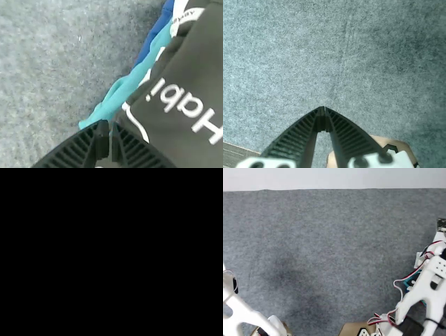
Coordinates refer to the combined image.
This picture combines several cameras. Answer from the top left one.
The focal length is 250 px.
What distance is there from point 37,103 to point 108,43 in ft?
0.26

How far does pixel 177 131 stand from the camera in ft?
0.51

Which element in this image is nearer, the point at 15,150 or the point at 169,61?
the point at 169,61

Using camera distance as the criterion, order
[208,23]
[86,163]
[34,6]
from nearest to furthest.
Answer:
[86,163] < [208,23] < [34,6]

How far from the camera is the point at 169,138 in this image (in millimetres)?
156

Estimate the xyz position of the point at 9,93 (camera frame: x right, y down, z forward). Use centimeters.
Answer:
(-8.7, 0.8, 21.8)

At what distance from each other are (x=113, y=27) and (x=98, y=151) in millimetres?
127

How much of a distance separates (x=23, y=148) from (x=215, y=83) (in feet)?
0.56

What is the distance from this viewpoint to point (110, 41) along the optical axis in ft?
0.72

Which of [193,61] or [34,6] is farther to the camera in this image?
[34,6]

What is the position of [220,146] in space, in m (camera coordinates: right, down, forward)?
(0.068, 0.039, 0.151)

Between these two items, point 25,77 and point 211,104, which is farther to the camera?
point 25,77

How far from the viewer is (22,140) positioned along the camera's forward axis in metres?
0.22

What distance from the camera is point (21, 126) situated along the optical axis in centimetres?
22.1

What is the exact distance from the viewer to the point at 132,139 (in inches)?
4.62

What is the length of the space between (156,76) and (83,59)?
0.08m

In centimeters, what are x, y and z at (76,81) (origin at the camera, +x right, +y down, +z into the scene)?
(-3.1, -0.2, 22.1)

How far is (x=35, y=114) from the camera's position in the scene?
221 mm

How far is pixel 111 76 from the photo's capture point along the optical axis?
0.728 feet

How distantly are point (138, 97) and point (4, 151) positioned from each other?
0.14m

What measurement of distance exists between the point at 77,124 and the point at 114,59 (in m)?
0.07

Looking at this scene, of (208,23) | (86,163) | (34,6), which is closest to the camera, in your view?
(86,163)

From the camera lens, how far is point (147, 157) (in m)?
0.10
